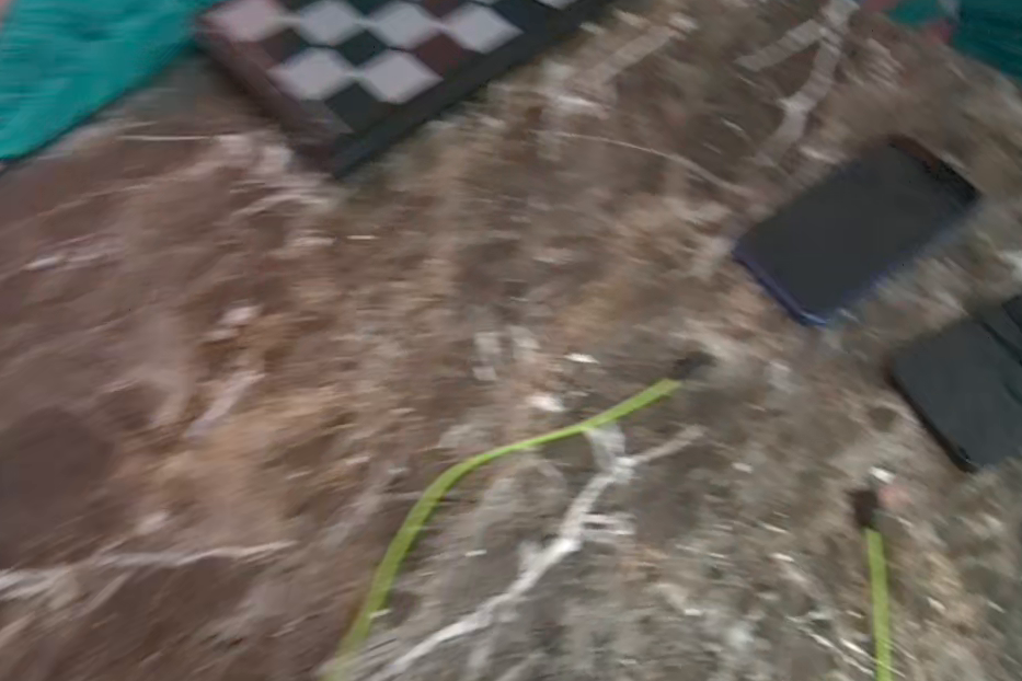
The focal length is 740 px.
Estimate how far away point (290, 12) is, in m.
0.449
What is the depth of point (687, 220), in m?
0.429
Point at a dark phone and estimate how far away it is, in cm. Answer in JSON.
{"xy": [890, 200], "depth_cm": 43.5}
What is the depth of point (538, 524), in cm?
33.6
